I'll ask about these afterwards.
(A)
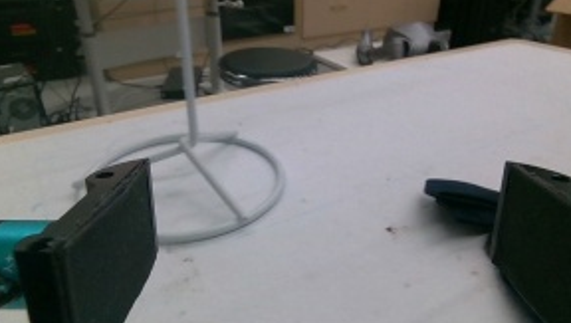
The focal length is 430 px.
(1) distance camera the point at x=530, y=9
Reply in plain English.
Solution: In camera coordinates, the point at x=530, y=9 has a depth of 322.8 cm.
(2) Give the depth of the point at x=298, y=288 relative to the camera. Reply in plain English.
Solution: The range from the camera to the point at x=298, y=288 is 21.0 cm.
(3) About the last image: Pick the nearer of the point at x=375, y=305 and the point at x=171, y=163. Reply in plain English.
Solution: Measured from the camera, the closer of the point at x=375, y=305 and the point at x=171, y=163 is the point at x=375, y=305.
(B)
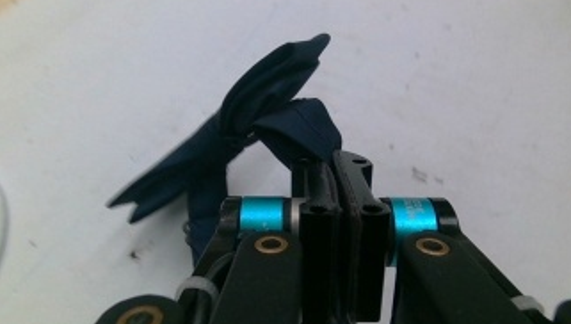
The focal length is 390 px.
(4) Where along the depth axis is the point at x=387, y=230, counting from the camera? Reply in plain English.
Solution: The z-distance from the camera to the point at x=387, y=230 is 8.1 cm.
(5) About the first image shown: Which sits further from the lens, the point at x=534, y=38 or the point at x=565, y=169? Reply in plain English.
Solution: Of the point at x=565, y=169 and the point at x=534, y=38, the more remote from the camera is the point at x=534, y=38.
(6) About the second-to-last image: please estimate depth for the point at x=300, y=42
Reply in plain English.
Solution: Looking through the camera, the point at x=300, y=42 is about 297.9 cm away.
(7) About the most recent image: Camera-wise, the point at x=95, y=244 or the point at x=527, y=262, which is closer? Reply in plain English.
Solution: From the camera's viewpoint, the closer of the point at x=95, y=244 and the point at x=527, y=262 is the point at x=527, y=262.
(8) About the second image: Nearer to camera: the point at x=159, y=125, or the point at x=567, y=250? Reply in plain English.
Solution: Measured from the camera, the closer of the point at x=159, y=125 and the point at x=567, y=250 is the point at x=567, y=250.
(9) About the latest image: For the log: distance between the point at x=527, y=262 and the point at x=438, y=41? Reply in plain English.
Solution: distance from the point at x=527, y=262 to the point at x=438, y=41 is roughly 13.9 cm
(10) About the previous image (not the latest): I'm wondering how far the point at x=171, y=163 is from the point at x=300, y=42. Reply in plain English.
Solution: The Euclidean distance from the point at x=300, y=42 to the point at x=171, y=163 measures 279.1 cm.
